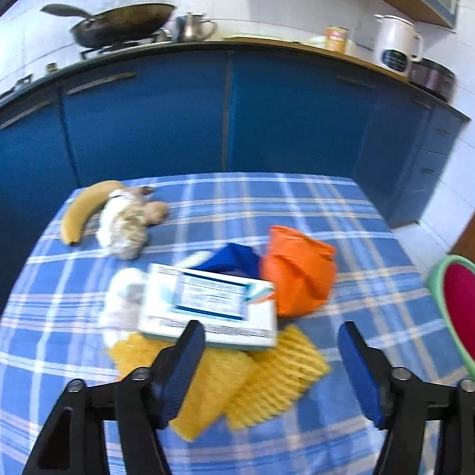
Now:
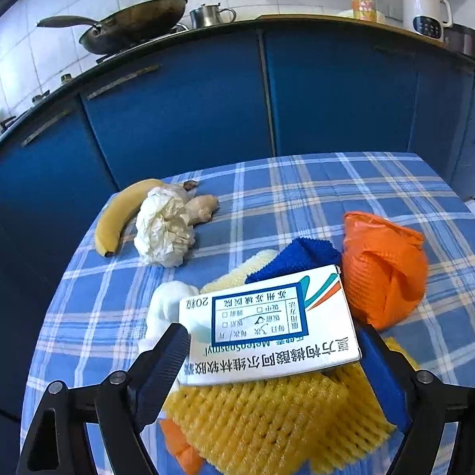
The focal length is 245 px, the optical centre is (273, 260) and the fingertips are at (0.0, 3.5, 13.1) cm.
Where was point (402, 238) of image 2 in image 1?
[313, 249]
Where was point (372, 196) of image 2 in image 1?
[301, 213]
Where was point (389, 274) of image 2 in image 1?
[296, 275]
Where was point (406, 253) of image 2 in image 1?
[313, 260]
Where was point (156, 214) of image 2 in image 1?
[119, 214]
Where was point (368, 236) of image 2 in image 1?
[283, 245]
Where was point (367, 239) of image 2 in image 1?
[282, 247]
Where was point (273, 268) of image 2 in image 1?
[205, 265]
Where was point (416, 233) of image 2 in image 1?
[329, 246]
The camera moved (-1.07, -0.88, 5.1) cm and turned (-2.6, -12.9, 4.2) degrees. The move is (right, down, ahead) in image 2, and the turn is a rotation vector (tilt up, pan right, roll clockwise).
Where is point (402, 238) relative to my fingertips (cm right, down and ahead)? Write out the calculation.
In image 1: (313, 249)
Lens distortion: too large to triangulate
Depth by eye ≈ 15.8 cm
Right of the camera ≈ 9.2 cm
Down from the camera ≈ -1.6 cm
Offset = (right, down, depth) - fingertips = (9.2, -1.6, 15.8) - (0.0, 3.5, 13.1) = (9.2, -5.1, 2.7) cm
Would closing now pinch that exact spot? no
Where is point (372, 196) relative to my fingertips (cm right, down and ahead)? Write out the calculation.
In image 1: (301, 213)
Lens distortion: too large to triangulate
Depth by eye ≈ 26.7 cm
Right of the camera ≈ 11.7 cm
Down from the camera ≈ -7.6 cm
Offset = (right, down, depth) - fingertips = (11.7, -7.6, 26.7) - (0.0, 3.5, 13.1) = (11.7, -11.1, 13.6) cm
Would closing now pinch that exact spot? no
